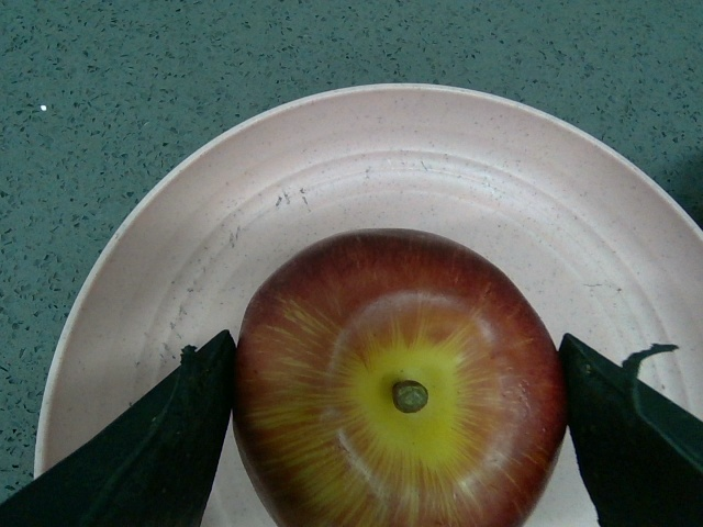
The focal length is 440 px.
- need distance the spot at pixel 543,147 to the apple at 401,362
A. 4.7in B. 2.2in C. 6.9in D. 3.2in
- A
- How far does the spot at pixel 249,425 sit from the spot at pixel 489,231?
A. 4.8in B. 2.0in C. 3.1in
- A
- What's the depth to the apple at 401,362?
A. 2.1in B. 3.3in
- B
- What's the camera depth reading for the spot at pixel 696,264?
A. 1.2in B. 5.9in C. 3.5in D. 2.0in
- B
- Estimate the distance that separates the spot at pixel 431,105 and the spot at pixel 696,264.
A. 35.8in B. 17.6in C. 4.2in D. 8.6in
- C
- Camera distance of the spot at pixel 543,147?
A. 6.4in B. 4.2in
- A
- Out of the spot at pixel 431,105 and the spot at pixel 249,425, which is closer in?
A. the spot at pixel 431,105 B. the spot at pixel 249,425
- B
